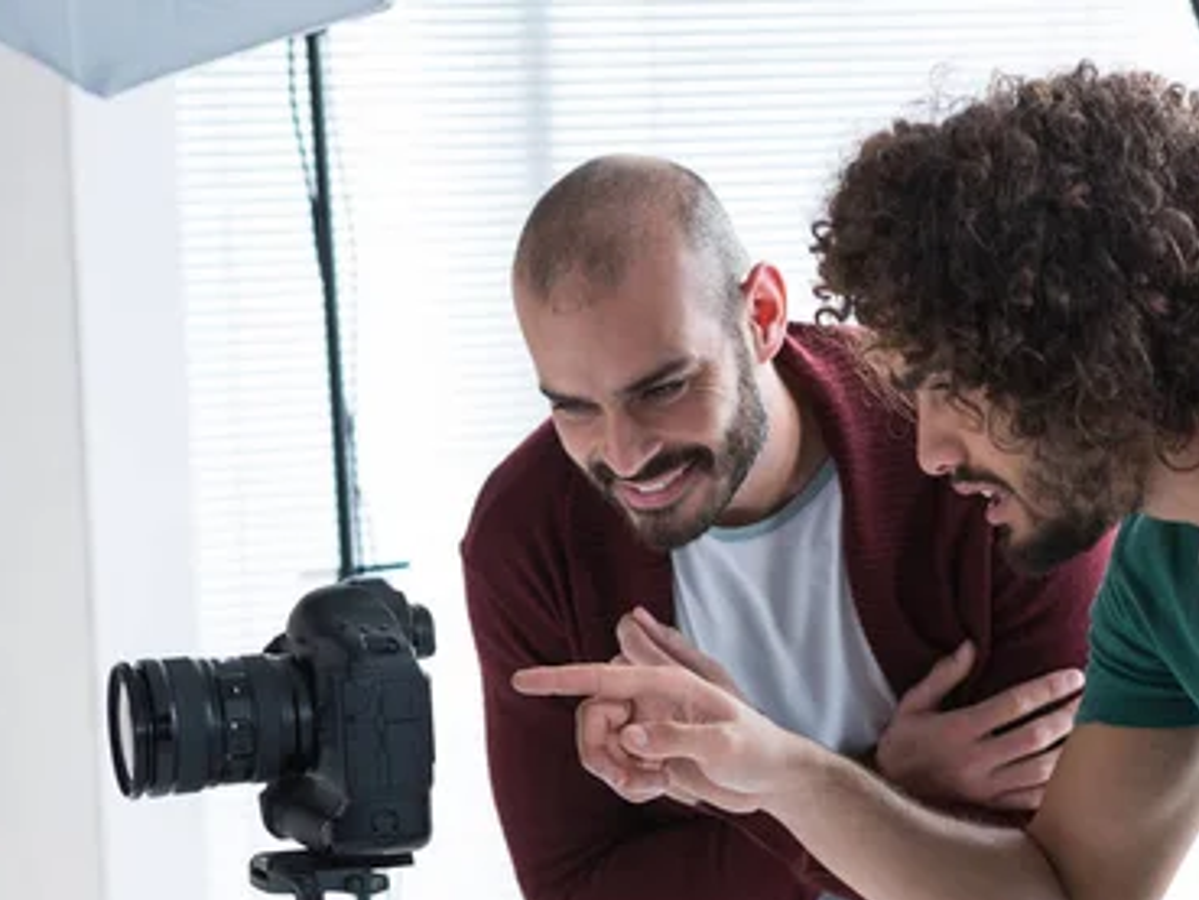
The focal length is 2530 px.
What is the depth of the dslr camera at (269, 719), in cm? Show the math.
Endpoints: (105, 715), (432, 715)
True size ≈ 20.0 cm
Size in pixels = 432 - 105 = 327 px
Distance from the camera = focal length · true size / size in pixels = 2530 · 20.0 / 327 = 154.7 cm
